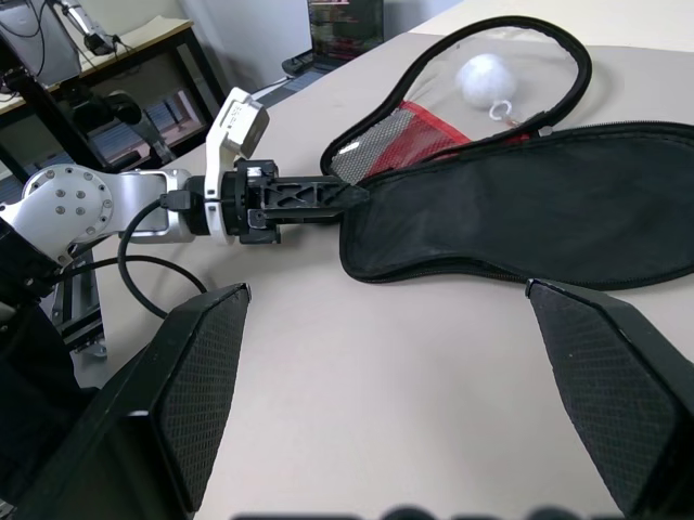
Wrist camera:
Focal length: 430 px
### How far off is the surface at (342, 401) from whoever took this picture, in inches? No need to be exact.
10 inches

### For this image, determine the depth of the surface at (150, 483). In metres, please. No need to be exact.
0.06 metres

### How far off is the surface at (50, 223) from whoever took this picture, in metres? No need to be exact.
0.29 metres

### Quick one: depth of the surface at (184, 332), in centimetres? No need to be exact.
7 centimetres

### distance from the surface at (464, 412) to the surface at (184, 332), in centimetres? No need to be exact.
18 centimetres

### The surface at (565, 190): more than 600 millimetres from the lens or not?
no

